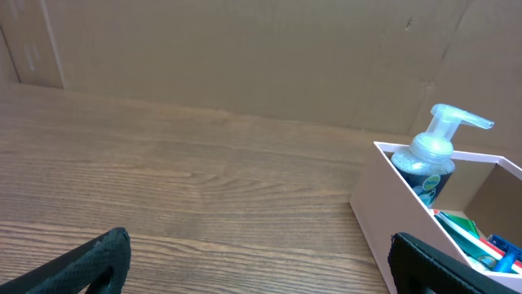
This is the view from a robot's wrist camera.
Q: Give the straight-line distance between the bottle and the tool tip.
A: Roughly 27.5 cm.
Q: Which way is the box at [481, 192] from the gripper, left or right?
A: Right.
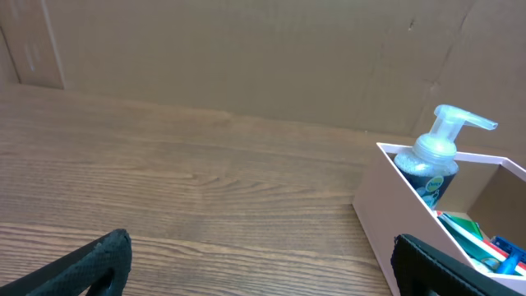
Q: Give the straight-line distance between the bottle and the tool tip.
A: Roughly 27.4 cm.
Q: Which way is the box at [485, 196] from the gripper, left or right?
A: Right.
